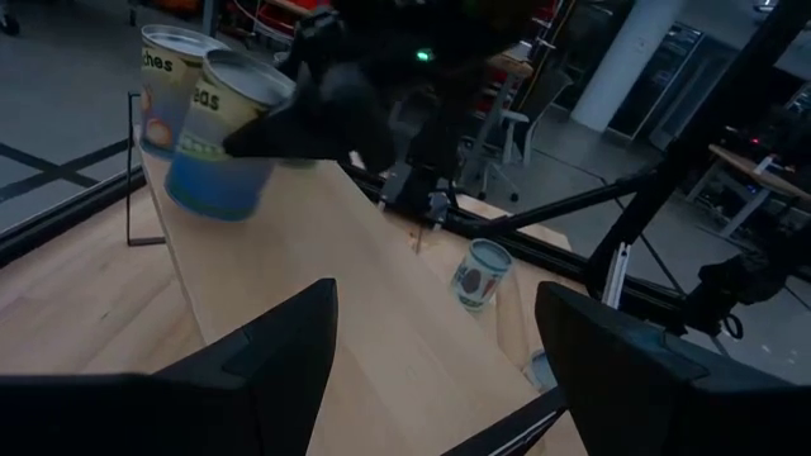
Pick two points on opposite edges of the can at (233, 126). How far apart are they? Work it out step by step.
Physical size ≈ 11.6 cm
Edges: (205, 216), (255, 60)
Apparent size = √((255 - 205)² + (216 - 60)²) = 164 px
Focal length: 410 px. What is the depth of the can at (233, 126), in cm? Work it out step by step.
Depth = focal length × physical size / apparent size = 410 × 11.6 / 164 = 29.0 cm
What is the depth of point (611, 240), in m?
0.74
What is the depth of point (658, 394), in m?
0.07
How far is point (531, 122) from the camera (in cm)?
325.1
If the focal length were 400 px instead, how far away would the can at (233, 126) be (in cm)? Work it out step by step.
Depth = focal length × physical size / apparent size = 400 × 11.6 / 164 = 28.3 cm
